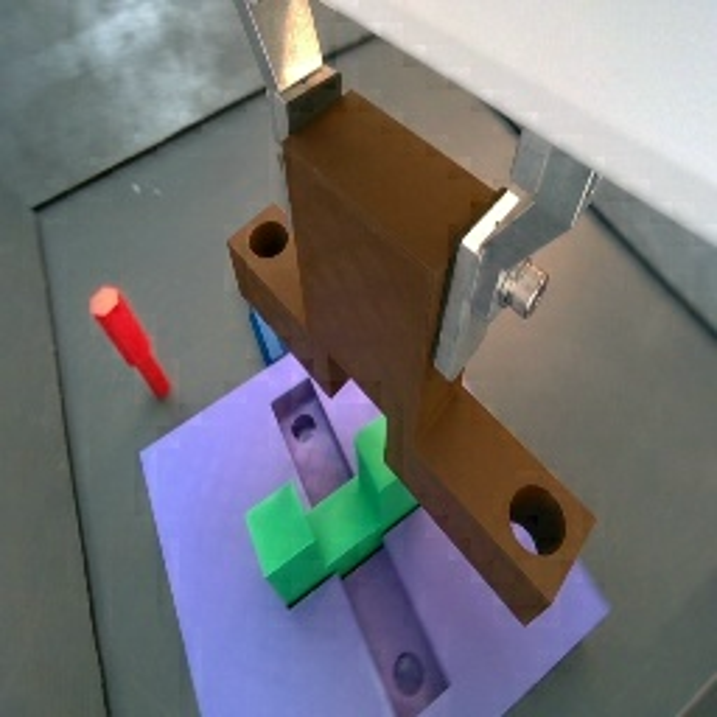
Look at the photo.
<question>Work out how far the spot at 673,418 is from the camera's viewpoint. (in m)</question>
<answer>about 0.357 m</answer>
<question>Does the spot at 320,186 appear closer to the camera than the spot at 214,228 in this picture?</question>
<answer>yes</answer>
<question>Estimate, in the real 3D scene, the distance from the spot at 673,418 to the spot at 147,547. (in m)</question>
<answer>about 0.437 m</answer>
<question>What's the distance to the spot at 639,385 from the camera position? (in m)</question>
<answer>about 0.372 m</answer>
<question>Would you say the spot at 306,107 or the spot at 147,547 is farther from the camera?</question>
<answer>the spot at 147,547</answer>
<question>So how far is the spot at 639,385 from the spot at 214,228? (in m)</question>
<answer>about 0.441 m</answer>
